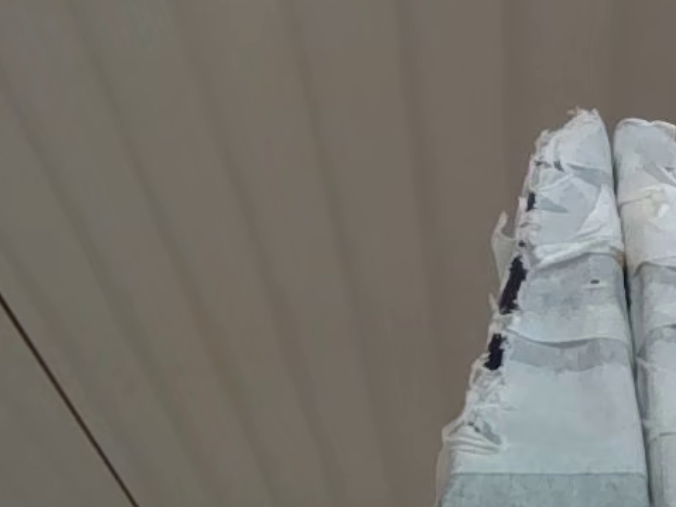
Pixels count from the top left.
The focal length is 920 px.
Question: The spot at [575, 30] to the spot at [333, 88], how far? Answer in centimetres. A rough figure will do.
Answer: 11

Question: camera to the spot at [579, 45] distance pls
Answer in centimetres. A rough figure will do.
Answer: 36

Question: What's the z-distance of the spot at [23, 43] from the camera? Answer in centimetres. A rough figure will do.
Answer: 41

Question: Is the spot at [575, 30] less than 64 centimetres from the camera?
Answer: Yes.

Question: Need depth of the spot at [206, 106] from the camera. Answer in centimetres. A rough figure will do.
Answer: 42

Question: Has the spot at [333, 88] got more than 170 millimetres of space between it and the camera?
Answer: Yes.

